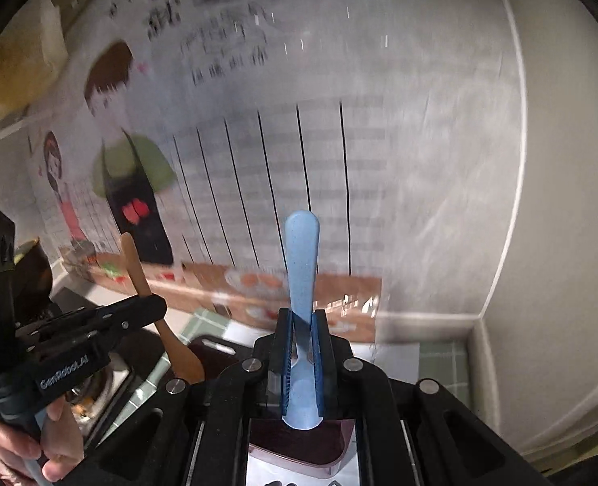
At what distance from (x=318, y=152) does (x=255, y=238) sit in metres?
0.137

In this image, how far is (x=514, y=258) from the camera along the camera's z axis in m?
0.190

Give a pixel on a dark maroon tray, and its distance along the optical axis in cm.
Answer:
(304, 451), 13.6 cm

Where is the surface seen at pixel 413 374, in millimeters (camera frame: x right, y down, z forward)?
(144, 165, 259)

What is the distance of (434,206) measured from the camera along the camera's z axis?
0.724ft

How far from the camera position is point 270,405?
6.3cm

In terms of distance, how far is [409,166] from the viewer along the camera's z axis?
210 mm

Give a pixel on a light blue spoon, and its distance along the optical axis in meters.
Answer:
(302, 257), 0.097 meters

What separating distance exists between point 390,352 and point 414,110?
0.293 m

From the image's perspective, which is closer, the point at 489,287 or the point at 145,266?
the point at 489,287

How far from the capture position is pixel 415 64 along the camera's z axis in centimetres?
15.8

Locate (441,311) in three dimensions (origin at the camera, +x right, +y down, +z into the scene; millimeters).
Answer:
(187, 89, 279)

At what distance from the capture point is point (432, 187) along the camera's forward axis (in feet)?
0.695

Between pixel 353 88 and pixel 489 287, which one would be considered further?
pixel 489 287

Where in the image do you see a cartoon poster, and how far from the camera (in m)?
(134, 180), 0.325 m

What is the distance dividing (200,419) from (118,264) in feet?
1.904

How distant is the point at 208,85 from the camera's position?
0.723 feet

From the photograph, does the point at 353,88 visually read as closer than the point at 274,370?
No

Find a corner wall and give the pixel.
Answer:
[546,261]

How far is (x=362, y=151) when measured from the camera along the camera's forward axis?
0.217 m

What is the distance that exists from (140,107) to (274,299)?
0.341 meters
